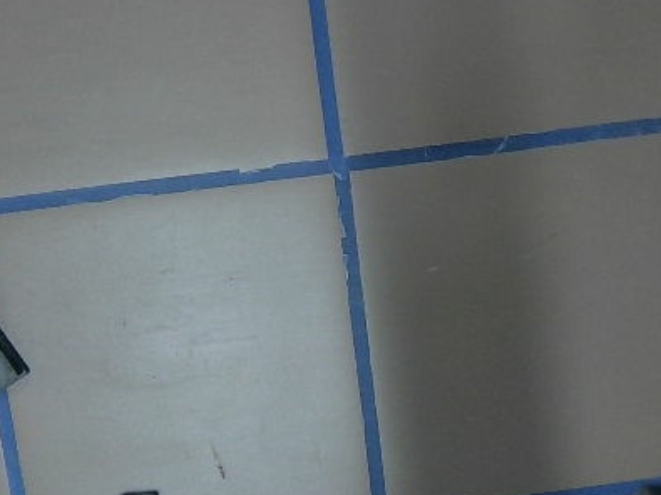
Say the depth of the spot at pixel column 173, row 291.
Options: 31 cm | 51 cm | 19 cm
51 cm
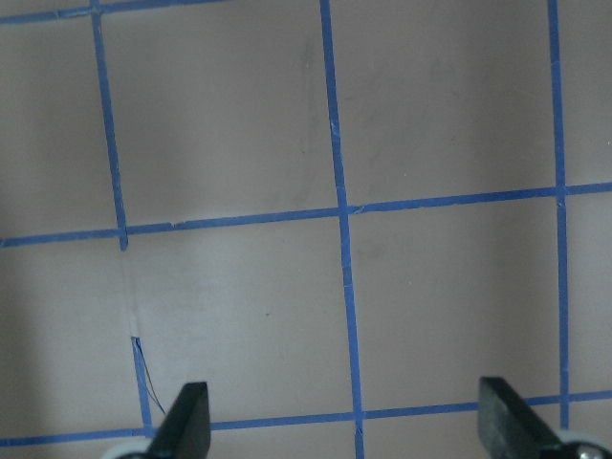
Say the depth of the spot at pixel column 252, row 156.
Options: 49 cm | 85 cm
49 cm
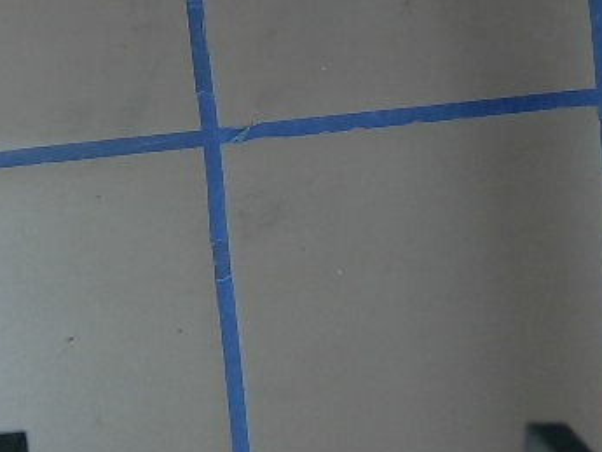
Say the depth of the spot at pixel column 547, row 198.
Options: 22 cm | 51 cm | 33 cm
51 cm
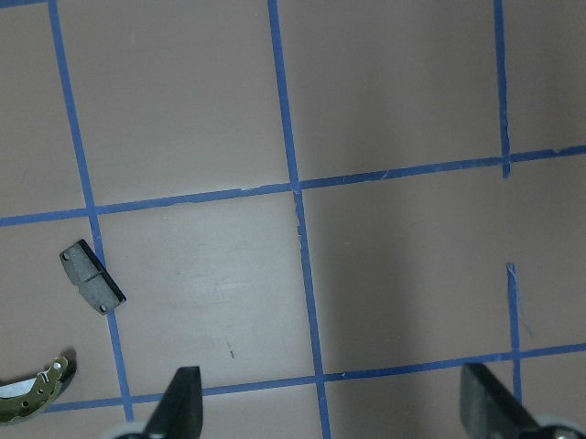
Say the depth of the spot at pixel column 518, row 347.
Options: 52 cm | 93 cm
52 cm
